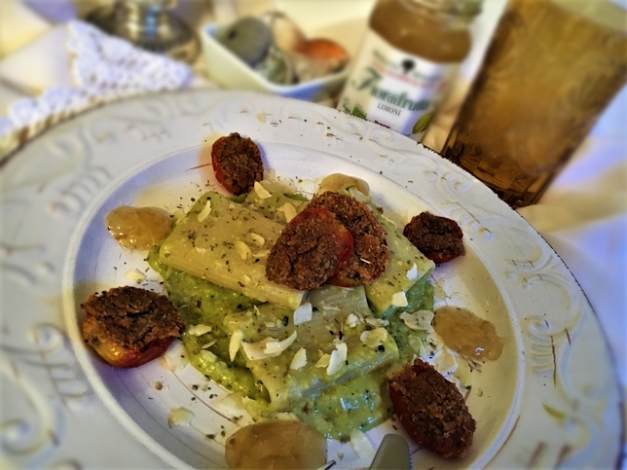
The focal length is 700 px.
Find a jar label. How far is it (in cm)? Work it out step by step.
Location: (394, 88)
Opposite edges: (350, 74), (439, 100)
Apparent size = sqrt((439 - 350)^2 + (100 - 74)^2) = 93 px
True size: about 6.3 cm
Depth = focal length * true size / apparent size = 700 * 6.3 / 93 = 47.4 cm
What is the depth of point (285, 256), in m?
0.573
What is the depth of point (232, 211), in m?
0.642
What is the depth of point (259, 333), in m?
0.574
